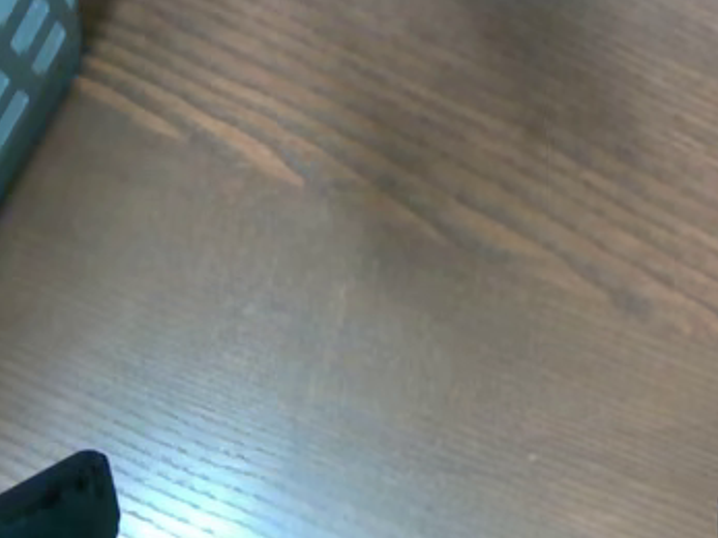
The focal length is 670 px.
Weighing the point at [114, 439] against the point at [23, 526] for camera distance, the nearer is the point at [23, 526].
In camera coordinates, the point at [615, 116] has a depth of 340 millimeters.
The z-distance from the camera to the point at [373, 158] is 334 millimeters.
In the real scene, the point at [570, 77] and the point at [114, 439] are separated by 284 millimeters, point to point.
In the real scene, the point at [143, 36] and the point at [615, 116] are separated by 242 millimeters, point to point.
